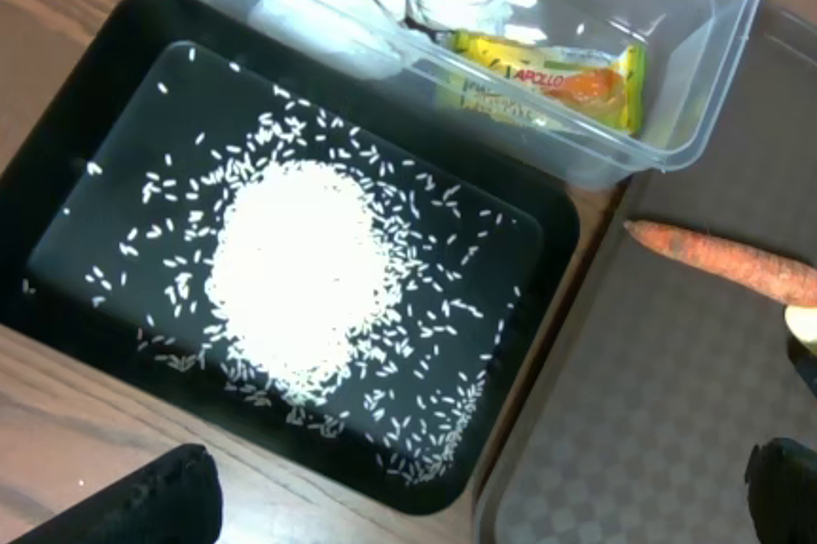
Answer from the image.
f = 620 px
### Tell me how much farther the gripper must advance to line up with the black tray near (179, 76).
29.1 cm

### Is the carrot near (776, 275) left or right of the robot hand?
right

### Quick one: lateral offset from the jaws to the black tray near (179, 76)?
left 17.3 cm

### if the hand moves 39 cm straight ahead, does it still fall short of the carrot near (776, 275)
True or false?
false

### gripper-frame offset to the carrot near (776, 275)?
right 18.4 cm, down 10.6 cm, forward 26.7 cm

